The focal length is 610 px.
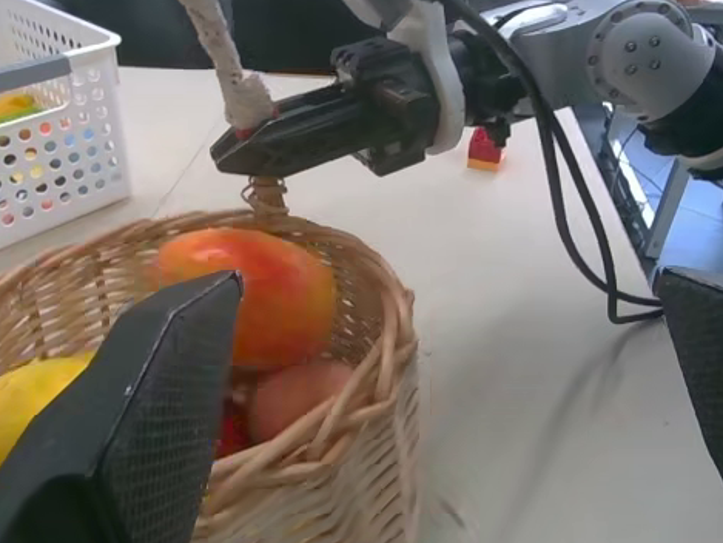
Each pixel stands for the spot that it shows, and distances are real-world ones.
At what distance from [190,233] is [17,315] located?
0.084 meters

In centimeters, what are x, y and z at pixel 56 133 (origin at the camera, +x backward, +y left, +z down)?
(-46.3, 23.2, -10.5)

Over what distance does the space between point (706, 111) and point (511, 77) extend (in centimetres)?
11.2

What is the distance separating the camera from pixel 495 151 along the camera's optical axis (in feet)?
1.897

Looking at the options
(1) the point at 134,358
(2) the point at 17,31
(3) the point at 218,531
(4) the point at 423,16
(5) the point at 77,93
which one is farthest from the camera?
(2) the point at 17,31

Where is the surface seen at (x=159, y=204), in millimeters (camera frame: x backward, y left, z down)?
(-524, 173, -58)

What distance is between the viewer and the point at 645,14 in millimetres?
295

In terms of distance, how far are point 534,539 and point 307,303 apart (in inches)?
6.12

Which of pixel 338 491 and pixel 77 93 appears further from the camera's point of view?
pixel 77 93

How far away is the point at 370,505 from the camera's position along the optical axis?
22.4 cm

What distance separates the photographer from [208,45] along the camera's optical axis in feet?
0.778

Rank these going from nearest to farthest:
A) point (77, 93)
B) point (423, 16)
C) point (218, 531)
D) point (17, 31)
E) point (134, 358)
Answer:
point (134, 358)
point (218, 531)
point (423, 16)
point (77, 93)
point (17, 31)

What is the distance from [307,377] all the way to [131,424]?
0.226m

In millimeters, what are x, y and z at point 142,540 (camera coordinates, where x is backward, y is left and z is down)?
(-64, 22, 28)

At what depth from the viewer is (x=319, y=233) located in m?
0.313

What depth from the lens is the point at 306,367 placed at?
0.291 m

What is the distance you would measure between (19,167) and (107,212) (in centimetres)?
7.7

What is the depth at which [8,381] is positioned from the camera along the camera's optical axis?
249 mm

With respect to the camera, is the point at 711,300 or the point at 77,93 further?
the point at 77,93

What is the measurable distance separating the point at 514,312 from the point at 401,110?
0.191 meters

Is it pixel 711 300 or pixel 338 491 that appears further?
pixel 338 491

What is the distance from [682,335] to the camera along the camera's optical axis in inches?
3.70

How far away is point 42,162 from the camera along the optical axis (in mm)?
467
